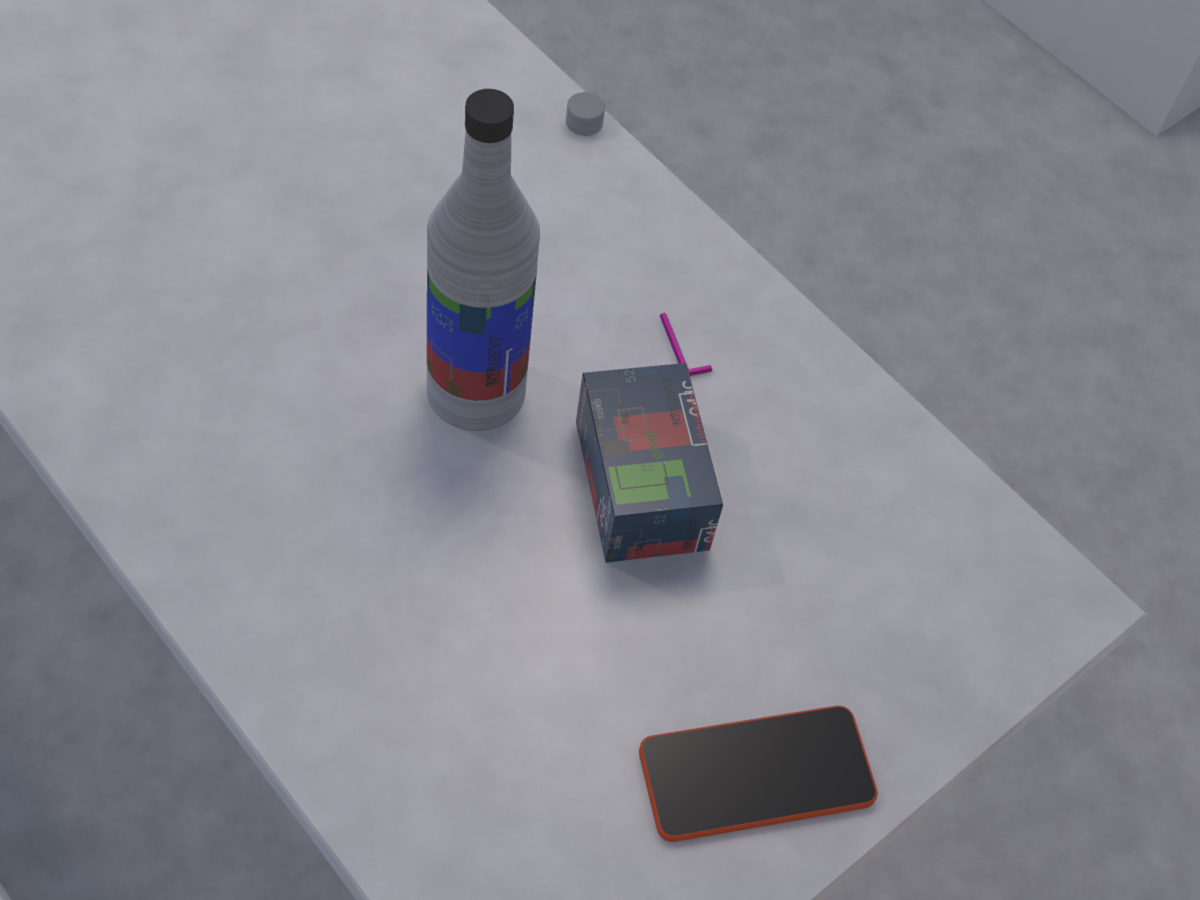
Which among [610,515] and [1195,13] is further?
[1195,13]

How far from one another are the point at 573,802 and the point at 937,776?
0.250 meters

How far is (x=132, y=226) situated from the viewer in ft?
4.278

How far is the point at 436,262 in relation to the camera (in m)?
1.085

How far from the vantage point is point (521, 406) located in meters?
1.240

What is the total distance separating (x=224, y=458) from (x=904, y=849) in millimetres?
1046

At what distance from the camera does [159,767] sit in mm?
1862

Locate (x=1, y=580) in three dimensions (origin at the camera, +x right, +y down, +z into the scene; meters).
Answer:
(-0.727, 0.159, 1.973)

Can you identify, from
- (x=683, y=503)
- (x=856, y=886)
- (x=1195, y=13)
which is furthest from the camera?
(x=1195, y=13)

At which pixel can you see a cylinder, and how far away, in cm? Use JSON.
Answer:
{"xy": [585, 113], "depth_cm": 139.0}

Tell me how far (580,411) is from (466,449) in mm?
90

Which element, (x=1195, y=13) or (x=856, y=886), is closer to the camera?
(x=856, y=886)

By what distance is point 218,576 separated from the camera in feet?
3.736

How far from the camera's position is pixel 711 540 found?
3.849ft

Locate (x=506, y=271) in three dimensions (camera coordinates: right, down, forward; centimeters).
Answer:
(-6.2, -11.8, 107.5)

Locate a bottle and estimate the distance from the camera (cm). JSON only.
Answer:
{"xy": [481, 278], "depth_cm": 107.5}

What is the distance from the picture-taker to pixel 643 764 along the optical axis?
3.553 ft

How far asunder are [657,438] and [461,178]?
0.239 metres

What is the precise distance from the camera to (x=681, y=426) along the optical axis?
45.89 inches
